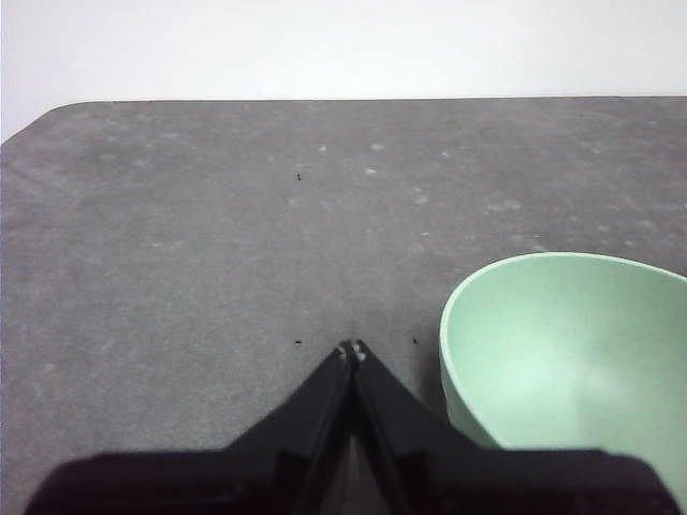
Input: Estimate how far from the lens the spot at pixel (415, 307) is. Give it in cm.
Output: The spot at pixel (415, 307) lies at roughly 34.0cm from the camera.
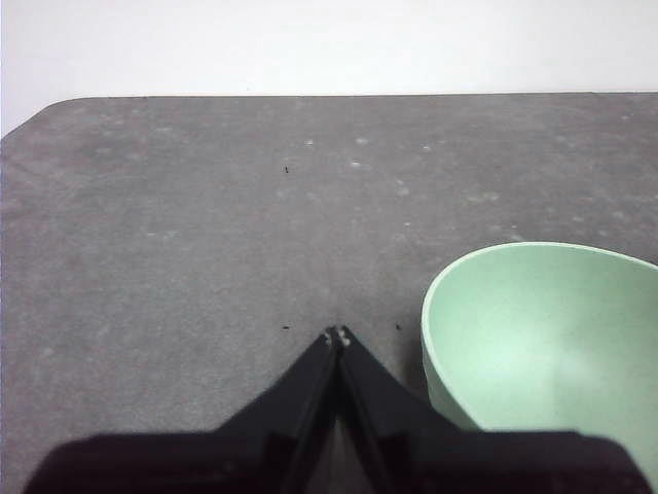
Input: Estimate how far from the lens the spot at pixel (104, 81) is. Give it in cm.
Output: The spot at pixel (104, 81) lies at roughly 74.5cm from the camera.
